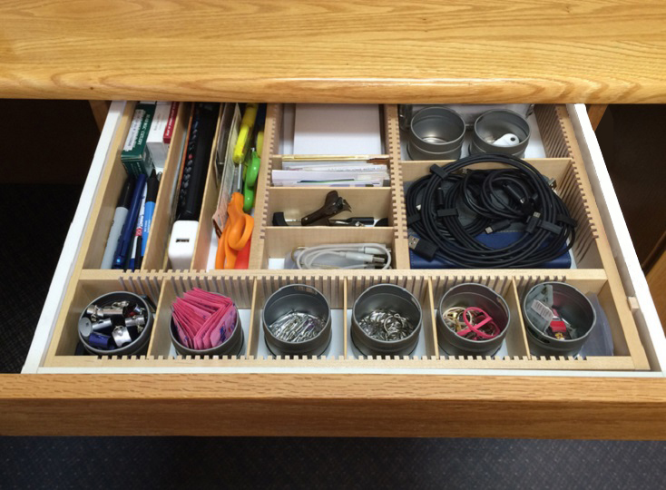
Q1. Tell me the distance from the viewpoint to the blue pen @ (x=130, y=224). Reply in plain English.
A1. 33.8 inches, roughly.

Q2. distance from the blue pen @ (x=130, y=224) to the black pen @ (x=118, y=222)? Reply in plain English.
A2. They're about 0.5 inches apart.

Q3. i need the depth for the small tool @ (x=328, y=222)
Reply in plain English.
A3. That's 35.0 inches.

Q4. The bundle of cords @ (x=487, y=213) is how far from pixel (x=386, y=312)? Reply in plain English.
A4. I'd say 5.9 inches.

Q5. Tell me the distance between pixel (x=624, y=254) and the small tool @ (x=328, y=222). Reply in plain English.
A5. Looks like 11.3 inches.

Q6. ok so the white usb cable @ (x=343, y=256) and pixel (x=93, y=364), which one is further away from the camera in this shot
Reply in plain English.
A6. The white usb cable @ (x=343, y=256), it's more distant.

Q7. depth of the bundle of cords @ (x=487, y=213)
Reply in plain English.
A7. 34.3 inches or so.

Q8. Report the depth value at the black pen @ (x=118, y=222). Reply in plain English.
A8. The depth is 34.0 inches.

